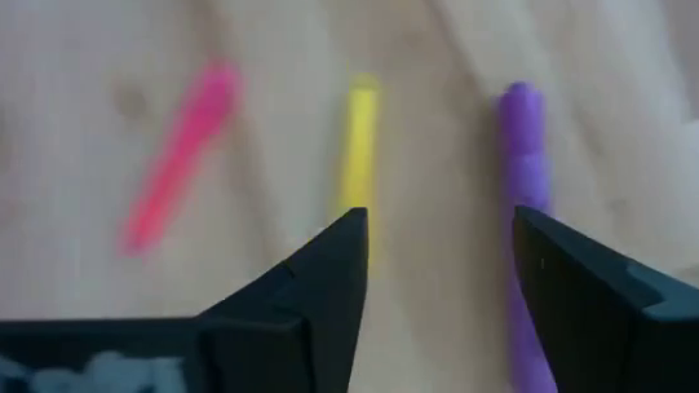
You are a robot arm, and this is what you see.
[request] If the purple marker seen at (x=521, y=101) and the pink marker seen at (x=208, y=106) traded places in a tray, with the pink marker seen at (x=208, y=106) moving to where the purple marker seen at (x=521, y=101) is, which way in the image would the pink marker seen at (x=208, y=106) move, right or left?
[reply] right
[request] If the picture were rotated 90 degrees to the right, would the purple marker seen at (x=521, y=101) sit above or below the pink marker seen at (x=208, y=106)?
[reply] below
